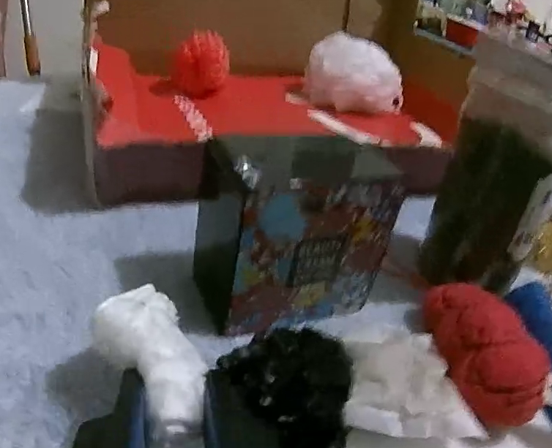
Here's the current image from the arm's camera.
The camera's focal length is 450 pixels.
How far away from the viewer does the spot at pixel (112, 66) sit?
~0.346 metres.
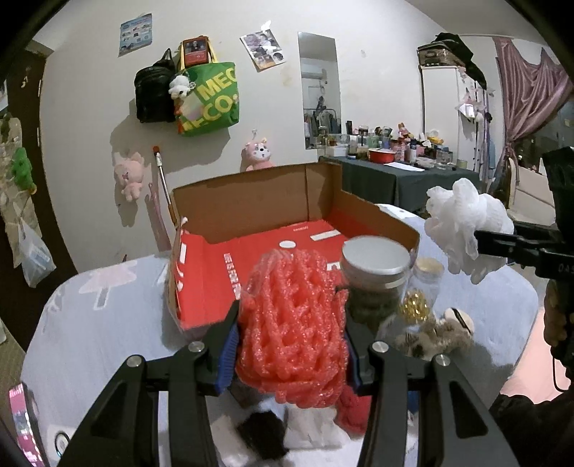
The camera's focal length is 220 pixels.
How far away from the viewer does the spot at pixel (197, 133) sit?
~0.930 metres.
